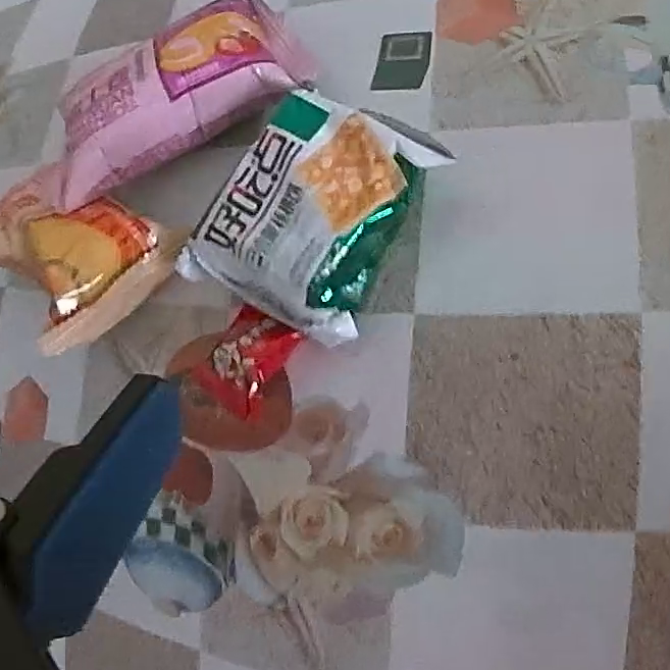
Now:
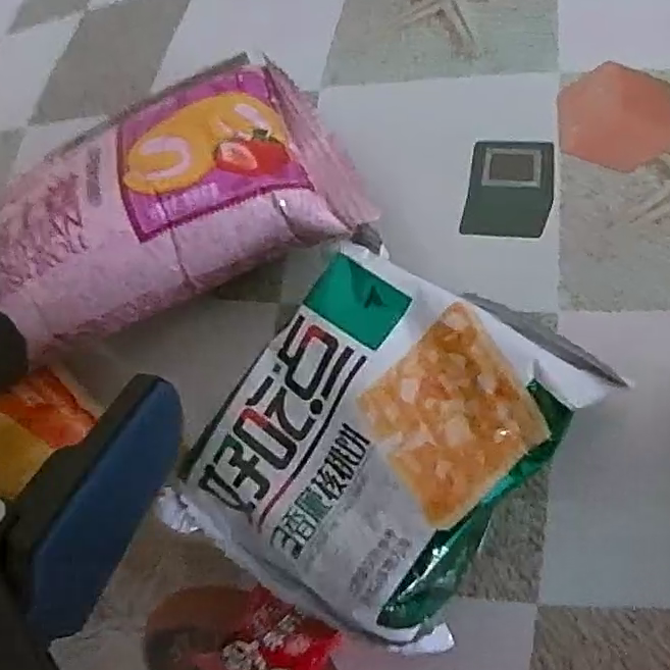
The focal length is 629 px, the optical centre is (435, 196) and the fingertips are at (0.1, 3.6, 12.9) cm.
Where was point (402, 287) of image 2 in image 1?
[324, 107]
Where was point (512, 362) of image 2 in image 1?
[384, 142]
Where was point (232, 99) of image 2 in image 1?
[227, 15]
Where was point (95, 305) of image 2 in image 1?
[140, 145]
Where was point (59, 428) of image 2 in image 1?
[114, 225]
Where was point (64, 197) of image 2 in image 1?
[120, 79]
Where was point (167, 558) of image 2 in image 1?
[181, 319]
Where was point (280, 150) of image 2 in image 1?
[257, 43]
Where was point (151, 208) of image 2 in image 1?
[177, 79]
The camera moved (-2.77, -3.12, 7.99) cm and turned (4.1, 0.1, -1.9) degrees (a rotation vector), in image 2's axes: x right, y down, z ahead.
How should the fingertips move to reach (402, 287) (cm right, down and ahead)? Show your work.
Match in image 1: (324, 107)
Lens distortion: small
Without the rotation = (324, 107) rotated by (-4.1, -0.1, 1.9) degrees = (326, 149)
Disparity in y = 149 - 287 = -138 px
Pixels from centre = 149 - 196 = -47 px
Depth = (focal length * move down - pixels from centre * move ahead) / disparity = (629 * (-3.12) - (-47) * 7.99) / (-138) = (-1962.48 - (-375.53)) / (-138) = -1586.95 / (-138) = 11.5 cm
Right of the camera = (x - centre x) * depth / focal length = (402 - 435) * 11.5 / 629 = -0.6 cm
Down from the camera = (y - centre y) * depth / focal length = (287 - 196) * 11.5 / 629 = 1.7 cm
From the fingertips = (right, down, depth) - fingertips = (-0.6, 1.7, 11.5) - (0.1, 3.6, 12.9) = (-0.7, -1.9, -1.4) cm
Would the fingertips close on that exact spot? no
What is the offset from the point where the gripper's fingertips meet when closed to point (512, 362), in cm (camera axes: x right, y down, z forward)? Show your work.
Match in image 1: (384, 142)
Lens distortion: small
Without the rotation = (384, 142) rotated by (-4.1, -0.1, 1.9) degrees = (384, 185)
Disparity in y = 185 - 362 = -177 px
Pixels from centre = 185 - 196 = -11 px
Depth = (focal length * move down - pixels from centre * move ahead) / disparity = (629 * (-3.12) - (-11) * 7.99) / (-177) = (-1962.48 - (-87.89)) / (-177) = -1874.59 / (-177) = 10.6 cm
Right of the camera = (x - centre x) * depth / focal length = (512 - 435) * 10.6 / 629 = 1.3 cm
Down from the camera = (y - centre y) * depth / focal length = (362 - 196) * 10.6 / 629 = 2.8 cm
From the fingertips = (right, down, depth) - fingertips = (1.3, 2.8, 10.6) - (0.1, 3.6, 12.9) = (1.2, -0.8, -2.3) cm
Would the fingertips close on that exact spot? maybe
